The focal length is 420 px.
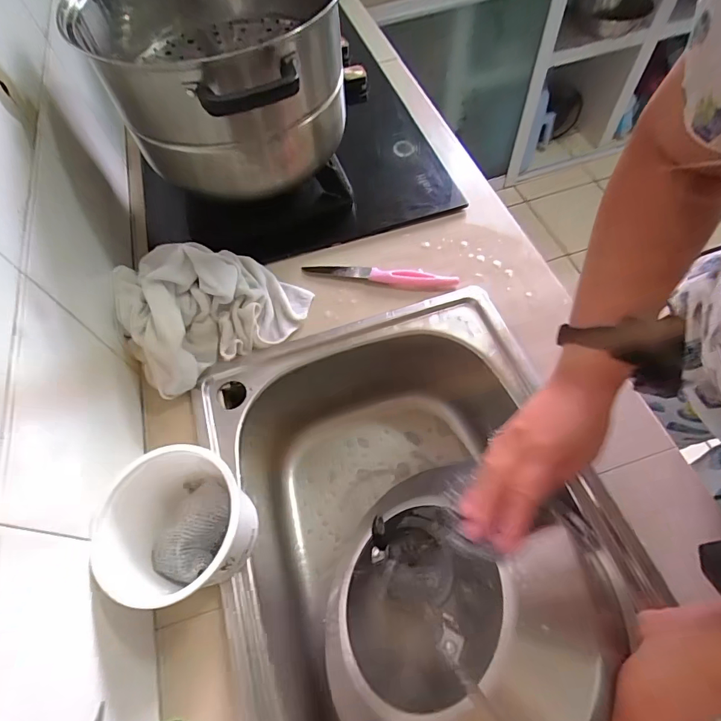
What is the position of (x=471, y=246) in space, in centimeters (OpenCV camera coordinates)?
(14.6, -15.1, 56.0)

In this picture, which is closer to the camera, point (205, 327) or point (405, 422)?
point (205, 327)

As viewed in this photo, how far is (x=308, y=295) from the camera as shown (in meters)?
0.532

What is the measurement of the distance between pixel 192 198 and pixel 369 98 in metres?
0.434

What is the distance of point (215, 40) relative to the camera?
545 mm

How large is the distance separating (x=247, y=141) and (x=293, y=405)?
307 mm

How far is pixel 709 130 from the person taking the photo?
0.856ft

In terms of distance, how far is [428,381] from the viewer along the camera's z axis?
570 millimetres

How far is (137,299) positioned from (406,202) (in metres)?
0.378

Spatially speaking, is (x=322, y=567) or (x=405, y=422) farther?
(x=405, y=422)

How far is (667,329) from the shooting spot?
0.373 meters

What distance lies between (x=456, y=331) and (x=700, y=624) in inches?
12.69

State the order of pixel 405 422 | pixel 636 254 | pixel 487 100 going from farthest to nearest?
pixel 487 100 → pixel 405 422 → pixel 636 254

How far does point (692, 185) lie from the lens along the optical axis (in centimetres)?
34.2

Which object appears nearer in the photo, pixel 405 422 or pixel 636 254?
pixel 636 254

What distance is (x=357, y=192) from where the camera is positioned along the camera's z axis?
0.622 m

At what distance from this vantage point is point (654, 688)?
0.283 meters

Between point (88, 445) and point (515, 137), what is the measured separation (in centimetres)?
181.6

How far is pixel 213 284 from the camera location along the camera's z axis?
1.579 ft

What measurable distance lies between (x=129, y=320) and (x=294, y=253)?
22.1 centimetres

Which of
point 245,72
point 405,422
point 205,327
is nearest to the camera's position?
point 245,72

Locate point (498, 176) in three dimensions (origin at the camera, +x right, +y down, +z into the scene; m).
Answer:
(0.585, -0.776, 1.787)

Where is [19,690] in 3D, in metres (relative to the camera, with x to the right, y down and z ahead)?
(-0.232, 0.225, 0.288)
